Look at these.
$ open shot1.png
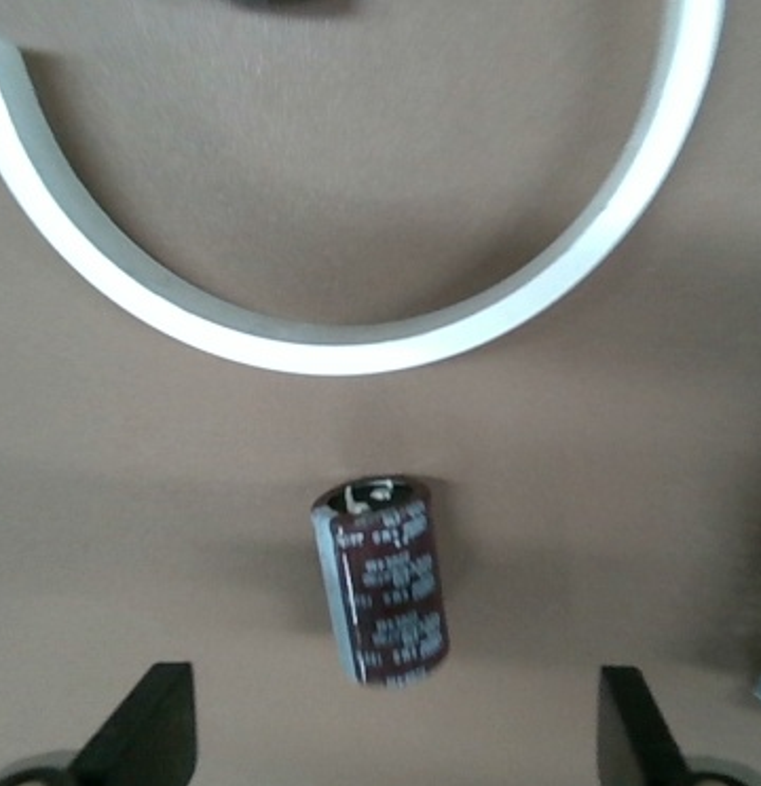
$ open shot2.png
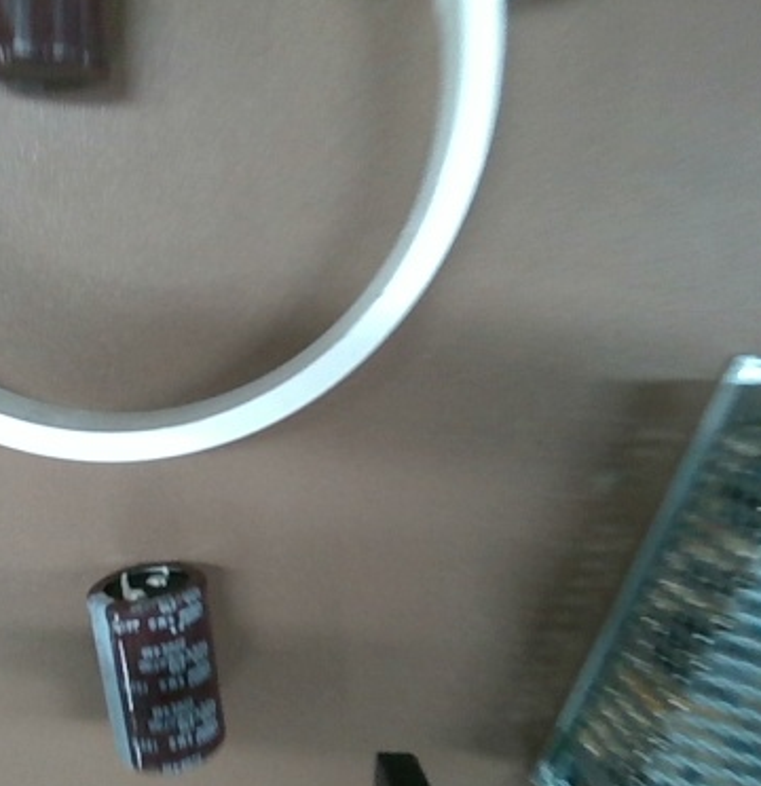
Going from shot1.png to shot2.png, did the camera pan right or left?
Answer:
right
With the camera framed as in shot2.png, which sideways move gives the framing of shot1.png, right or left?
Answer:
left
